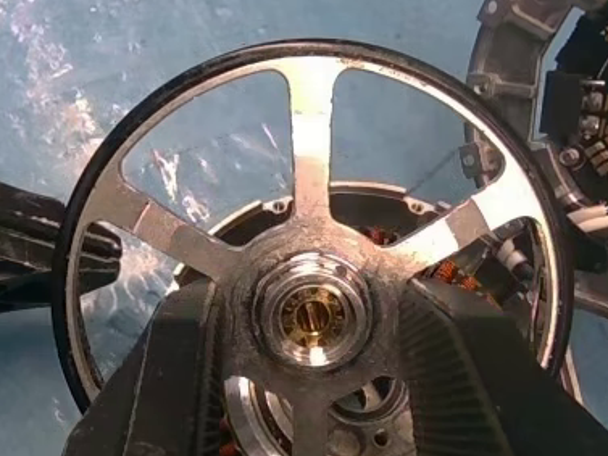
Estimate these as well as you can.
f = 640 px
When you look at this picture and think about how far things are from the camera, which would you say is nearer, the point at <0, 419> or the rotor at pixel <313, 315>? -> the rotor at pixel <313, 315>
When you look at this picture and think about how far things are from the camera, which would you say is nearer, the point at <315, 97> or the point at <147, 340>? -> the point at <147, 340>
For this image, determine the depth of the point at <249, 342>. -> 3.9 inches
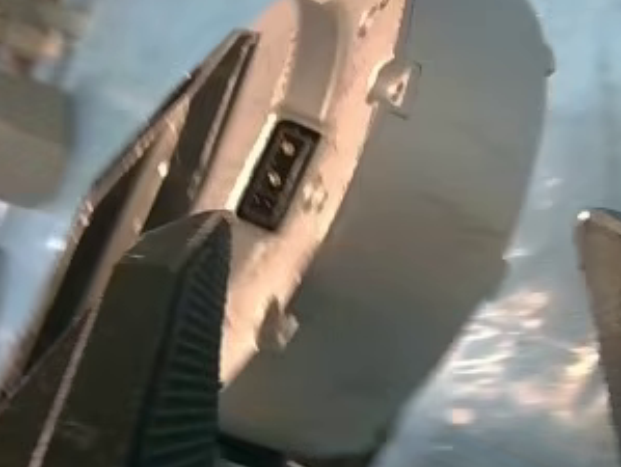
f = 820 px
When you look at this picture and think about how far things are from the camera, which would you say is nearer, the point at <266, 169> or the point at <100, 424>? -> the point at <100, 424>
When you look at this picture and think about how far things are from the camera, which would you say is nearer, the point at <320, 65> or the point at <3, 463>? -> the point at <3, 463>
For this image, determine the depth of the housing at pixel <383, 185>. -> 3.4 inches
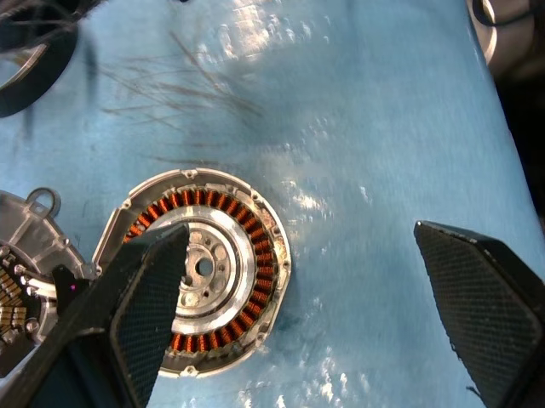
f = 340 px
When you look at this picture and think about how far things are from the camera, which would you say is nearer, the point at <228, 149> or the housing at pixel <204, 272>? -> the housing at pixel <204, 272>
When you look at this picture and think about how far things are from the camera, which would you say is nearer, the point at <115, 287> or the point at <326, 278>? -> the point at <115, 287>
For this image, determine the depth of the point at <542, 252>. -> 7.0 inches
